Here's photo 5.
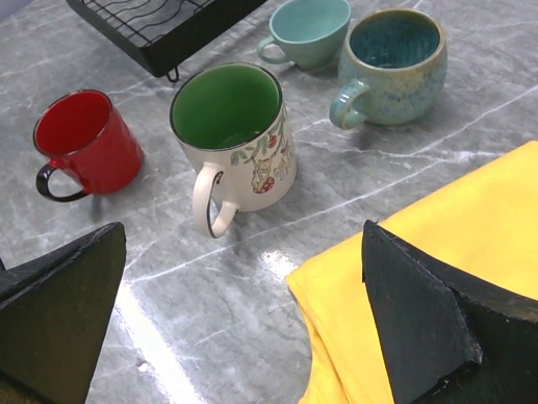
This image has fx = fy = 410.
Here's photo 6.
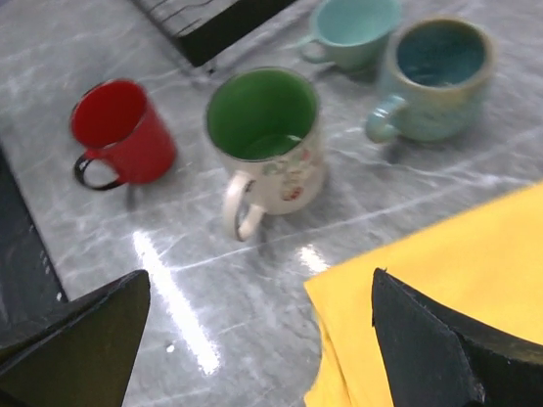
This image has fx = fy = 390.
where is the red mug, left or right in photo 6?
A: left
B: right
A: left
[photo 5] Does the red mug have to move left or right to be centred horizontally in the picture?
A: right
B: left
A: right
